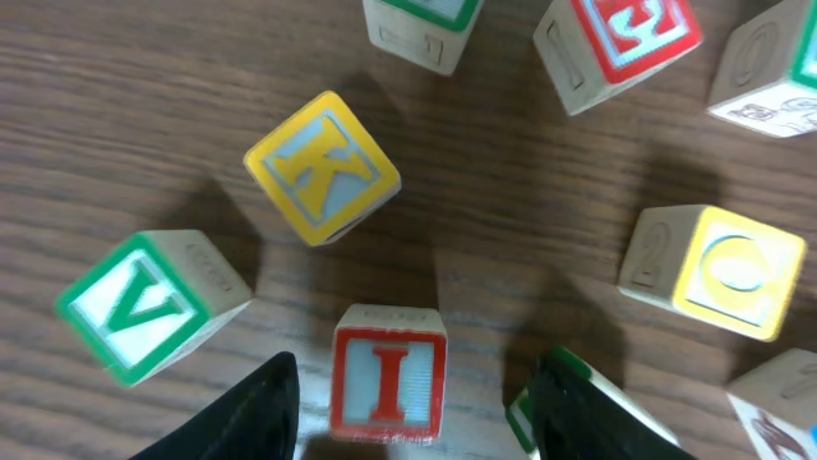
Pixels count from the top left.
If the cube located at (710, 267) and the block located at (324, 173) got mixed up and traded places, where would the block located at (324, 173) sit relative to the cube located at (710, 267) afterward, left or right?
right
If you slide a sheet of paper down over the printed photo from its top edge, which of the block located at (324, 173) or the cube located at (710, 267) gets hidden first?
the block
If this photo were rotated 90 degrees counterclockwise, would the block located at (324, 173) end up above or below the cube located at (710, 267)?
below
